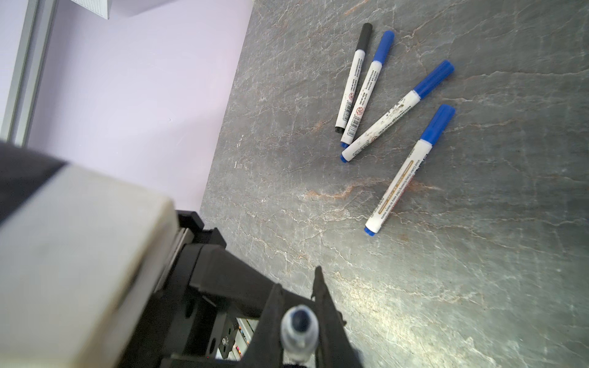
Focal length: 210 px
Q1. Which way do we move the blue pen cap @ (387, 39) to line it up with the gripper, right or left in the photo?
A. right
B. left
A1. B

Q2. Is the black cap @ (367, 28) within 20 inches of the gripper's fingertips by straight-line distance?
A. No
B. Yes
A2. B

